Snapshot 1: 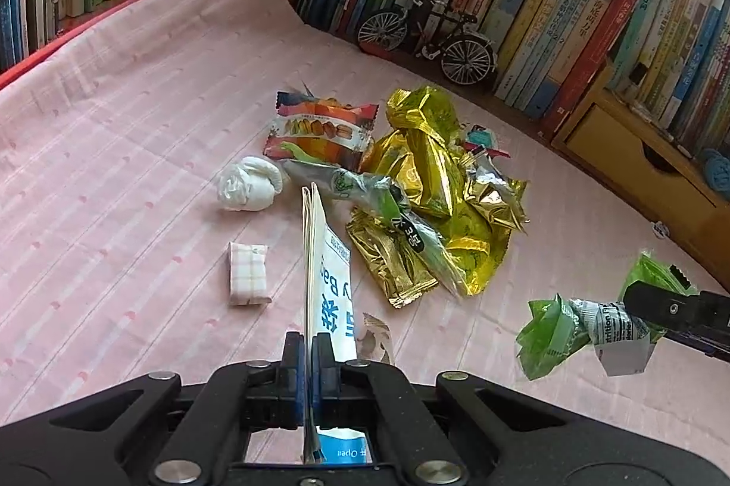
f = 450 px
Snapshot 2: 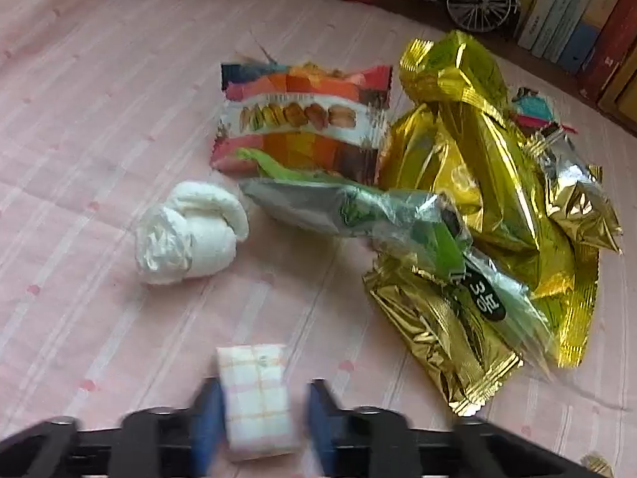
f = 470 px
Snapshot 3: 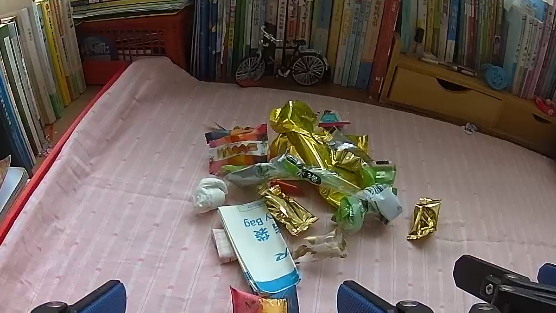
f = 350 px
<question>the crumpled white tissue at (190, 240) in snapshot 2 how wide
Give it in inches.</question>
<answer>Approximately 1.8 inches.</answer>
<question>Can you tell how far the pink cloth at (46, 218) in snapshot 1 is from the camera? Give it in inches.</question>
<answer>Approximately 10.7 inches.</answer>
